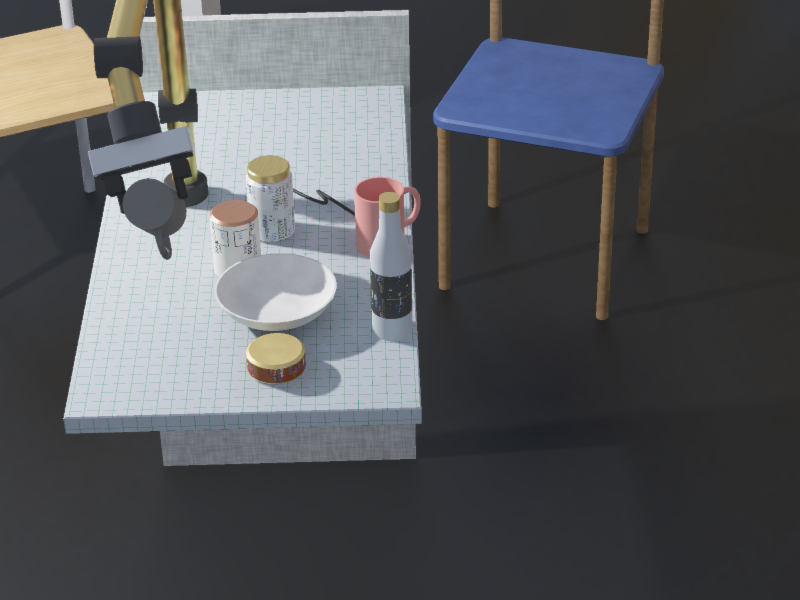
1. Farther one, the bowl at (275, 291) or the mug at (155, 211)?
The bowl.
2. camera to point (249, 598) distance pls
Around 3.62 m.
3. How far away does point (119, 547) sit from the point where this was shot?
Around 3.75 m.
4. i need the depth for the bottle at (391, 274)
Around 2.74 m.
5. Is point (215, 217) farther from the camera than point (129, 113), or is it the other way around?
Point (215, 217).
